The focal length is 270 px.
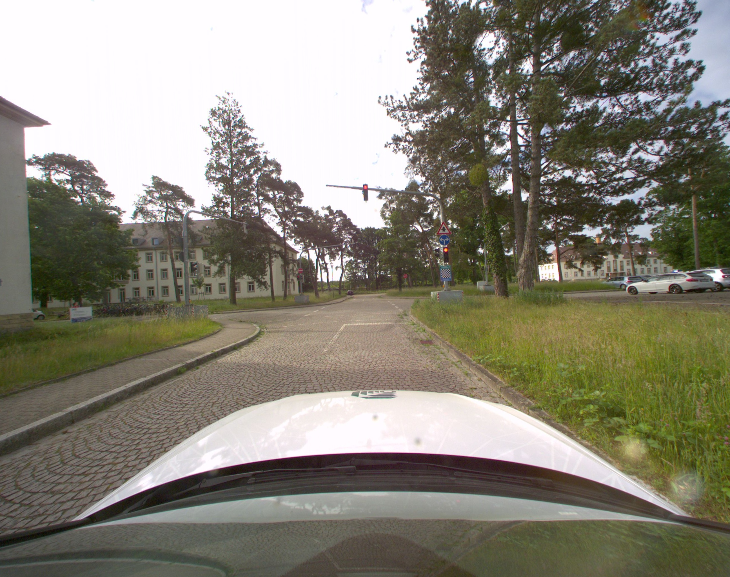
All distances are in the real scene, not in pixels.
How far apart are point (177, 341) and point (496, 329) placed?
931 cm

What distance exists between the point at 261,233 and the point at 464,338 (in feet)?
95.2

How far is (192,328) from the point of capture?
395 inches

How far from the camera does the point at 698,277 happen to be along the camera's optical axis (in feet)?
57.1

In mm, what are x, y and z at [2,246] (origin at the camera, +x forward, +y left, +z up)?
(14304, 19233, 2090)

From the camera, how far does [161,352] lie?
7.31 meters

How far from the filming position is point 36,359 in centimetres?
633

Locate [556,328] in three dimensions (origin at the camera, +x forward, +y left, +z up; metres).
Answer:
(4.75, -3.24, -0.71)

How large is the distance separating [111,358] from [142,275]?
209 feet

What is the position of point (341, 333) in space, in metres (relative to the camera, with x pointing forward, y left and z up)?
(9.42, 1.00, -1.58)

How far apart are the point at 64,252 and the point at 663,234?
125 metres

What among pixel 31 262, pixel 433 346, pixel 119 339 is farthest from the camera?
pixel 31 262

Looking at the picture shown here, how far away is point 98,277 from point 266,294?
26.9 m

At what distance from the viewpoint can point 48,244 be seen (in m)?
24.3

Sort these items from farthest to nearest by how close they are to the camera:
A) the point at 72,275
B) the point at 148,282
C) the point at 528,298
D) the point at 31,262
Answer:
1. the point at 148,282
2. the point at 72,275
3. the point at 31,262
4. the point at 528,298

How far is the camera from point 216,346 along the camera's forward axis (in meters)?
8.05

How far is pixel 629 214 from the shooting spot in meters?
14.5

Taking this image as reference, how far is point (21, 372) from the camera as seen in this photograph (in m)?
5.03

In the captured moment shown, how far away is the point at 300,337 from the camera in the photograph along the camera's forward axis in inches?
359

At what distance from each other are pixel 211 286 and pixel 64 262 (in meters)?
30.9

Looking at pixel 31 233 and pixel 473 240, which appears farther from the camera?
pixel 473 240

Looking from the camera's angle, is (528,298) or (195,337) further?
(528,298)

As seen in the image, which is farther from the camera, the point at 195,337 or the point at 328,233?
the point at 328,233
